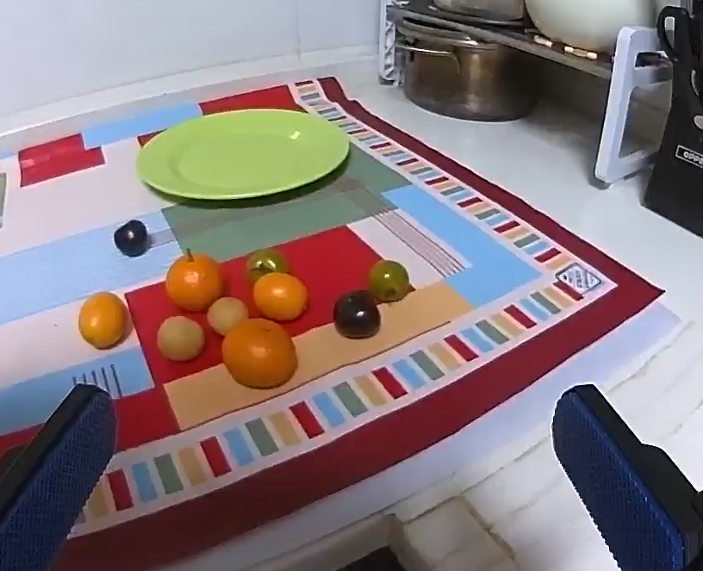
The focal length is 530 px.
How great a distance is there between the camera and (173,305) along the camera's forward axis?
357 millimetres

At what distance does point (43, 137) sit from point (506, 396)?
584mm

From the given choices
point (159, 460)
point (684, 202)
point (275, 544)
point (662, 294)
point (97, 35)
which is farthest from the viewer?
point (97, 35)

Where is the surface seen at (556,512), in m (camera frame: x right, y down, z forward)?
(0.101, 0.115, 0.233)

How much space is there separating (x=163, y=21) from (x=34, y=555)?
2.128 ft

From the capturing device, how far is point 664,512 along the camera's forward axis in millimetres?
67

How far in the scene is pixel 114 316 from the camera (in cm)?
31.4

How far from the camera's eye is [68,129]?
0.565 m

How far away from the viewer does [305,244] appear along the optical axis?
41.8 cm

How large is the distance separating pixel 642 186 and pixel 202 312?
464mm

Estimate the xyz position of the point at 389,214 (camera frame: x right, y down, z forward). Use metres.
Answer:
(0.033, -0.061, 0.455)

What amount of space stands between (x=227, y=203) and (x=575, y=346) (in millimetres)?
317

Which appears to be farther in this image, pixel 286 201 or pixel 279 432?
pixel 286 201

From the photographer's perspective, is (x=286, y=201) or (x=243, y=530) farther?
(x=286, y=201)

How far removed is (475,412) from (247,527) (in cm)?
13.7

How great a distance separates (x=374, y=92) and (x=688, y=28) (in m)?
0.475

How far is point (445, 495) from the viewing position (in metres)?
0.245

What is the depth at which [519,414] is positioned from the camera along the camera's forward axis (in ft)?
0.931

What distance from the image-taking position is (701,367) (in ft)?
0.995

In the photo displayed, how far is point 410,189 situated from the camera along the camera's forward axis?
19.47 inches

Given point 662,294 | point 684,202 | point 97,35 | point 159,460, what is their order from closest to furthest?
1. point 159,460
2. point 662,294
3. point 684,202
4. point 97,35

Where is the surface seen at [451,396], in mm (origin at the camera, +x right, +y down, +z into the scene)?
(57, 64, 297)
